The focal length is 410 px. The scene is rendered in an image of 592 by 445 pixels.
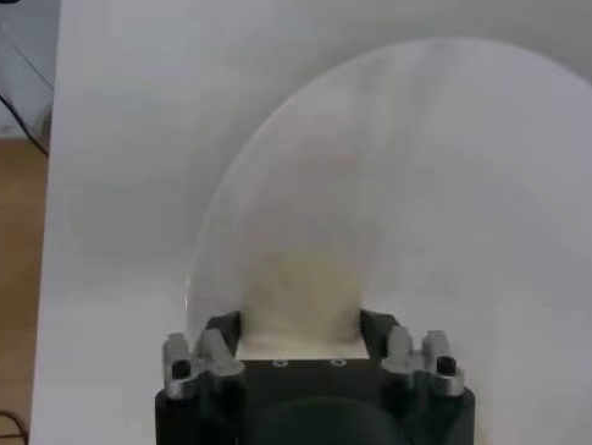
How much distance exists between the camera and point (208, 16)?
0.734 ft

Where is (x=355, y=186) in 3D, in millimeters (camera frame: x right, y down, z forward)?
(35, -21, 237)

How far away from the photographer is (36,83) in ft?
2.295

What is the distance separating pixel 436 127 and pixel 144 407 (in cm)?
23.8

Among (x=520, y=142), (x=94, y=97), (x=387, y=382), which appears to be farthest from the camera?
(x=520, y=142)

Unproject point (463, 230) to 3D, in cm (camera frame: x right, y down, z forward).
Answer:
(10.1, 0.5, 24.9)

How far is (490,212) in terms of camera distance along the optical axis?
250 millimetres

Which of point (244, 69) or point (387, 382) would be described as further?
point (244, 69)

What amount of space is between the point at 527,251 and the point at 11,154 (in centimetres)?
107.9

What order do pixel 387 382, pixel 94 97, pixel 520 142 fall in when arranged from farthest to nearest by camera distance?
pixel 520 142 → pixel 94 97 → pixel 387 382

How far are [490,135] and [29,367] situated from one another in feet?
3.774

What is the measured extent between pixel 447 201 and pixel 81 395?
0.805ft

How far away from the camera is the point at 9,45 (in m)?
0.664

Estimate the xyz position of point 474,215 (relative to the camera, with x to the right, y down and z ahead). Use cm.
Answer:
(10.8, -0.4, 24.9)

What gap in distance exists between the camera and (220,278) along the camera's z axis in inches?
9.36

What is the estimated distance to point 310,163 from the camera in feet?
0.754

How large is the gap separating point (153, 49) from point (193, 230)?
102mm

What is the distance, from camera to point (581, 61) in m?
0.251

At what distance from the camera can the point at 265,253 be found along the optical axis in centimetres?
24.6

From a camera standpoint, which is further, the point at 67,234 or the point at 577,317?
the point at 577,317

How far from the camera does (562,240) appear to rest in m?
0.256

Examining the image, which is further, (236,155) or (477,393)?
(477,393)

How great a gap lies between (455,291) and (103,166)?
0.725ft
